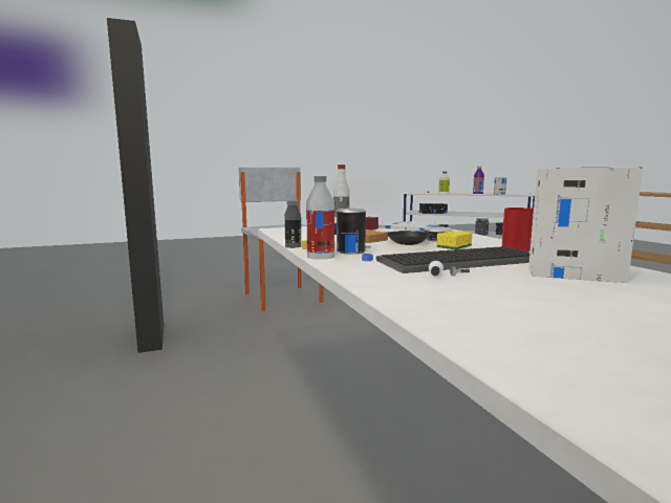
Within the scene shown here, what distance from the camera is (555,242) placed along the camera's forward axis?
2.630 feet

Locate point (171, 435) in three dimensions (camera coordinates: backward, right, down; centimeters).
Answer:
(-132.2, -51.7, 57.9)

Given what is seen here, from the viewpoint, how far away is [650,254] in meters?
1.956

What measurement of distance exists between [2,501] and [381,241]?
3.907 ft

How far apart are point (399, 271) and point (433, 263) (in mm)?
71

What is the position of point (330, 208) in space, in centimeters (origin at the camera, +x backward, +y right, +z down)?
(-97.7, -1.1, -10.1)

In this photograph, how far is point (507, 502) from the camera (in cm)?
105.2

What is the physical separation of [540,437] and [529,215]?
0.822m

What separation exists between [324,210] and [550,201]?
0.467 meters

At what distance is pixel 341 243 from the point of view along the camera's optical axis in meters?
1.053

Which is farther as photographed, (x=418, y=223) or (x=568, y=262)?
(x=418, y=223)

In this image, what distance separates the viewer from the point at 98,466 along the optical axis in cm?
118.1

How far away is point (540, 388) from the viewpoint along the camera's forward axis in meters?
0.398

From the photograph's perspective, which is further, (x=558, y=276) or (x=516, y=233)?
(x=516, y=233)

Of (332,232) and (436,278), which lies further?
(332,232)

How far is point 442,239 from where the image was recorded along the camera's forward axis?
3.716 feet

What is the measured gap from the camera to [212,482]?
1121 millimetres
